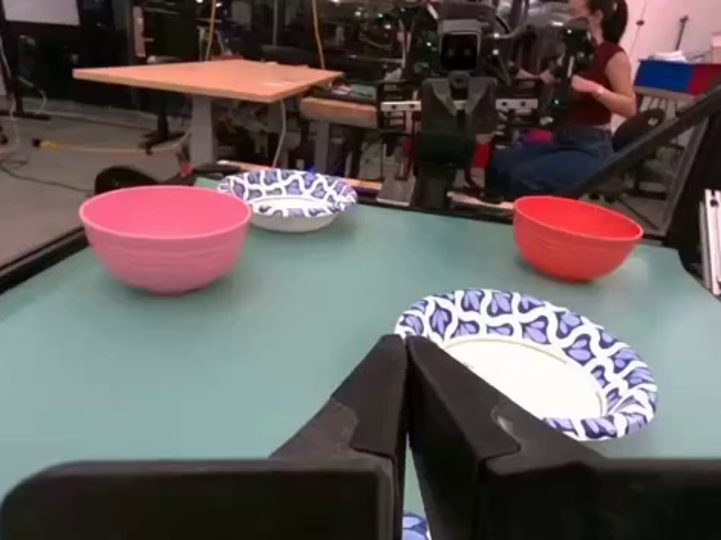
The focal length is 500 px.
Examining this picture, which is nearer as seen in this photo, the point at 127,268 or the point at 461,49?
the point at 127,268

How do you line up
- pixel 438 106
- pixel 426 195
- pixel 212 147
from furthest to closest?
pixel 212 147
pixel 426 195
pixel 438 106

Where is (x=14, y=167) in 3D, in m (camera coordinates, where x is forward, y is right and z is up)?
(3.414, -2.412, 0.714)

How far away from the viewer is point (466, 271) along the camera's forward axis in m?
0.58

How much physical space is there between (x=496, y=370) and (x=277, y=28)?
12.174 ft

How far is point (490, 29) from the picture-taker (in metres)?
0.56

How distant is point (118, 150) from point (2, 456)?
4078 millimetres

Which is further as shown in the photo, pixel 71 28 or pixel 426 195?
pixel 71 28

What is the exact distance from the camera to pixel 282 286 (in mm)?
499

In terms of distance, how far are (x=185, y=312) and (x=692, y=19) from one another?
438.2 cm

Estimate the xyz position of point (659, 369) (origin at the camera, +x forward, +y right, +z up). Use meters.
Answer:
(0.443, 0.268, -0.090)

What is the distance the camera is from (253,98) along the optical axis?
180.2 centimetres

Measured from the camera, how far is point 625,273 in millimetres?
644

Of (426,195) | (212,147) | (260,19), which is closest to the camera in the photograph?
(426,195)

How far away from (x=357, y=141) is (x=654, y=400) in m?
2.00

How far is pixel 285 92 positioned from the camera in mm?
1943

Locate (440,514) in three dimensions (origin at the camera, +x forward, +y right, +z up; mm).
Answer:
(77, 12, -38)

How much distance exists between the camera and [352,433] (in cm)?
6.4

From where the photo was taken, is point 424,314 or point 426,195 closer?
point 424,314

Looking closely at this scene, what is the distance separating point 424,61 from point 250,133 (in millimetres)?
2215

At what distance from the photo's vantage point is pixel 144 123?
4.43 metres

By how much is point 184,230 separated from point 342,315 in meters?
0.20

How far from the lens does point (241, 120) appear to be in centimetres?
250.7
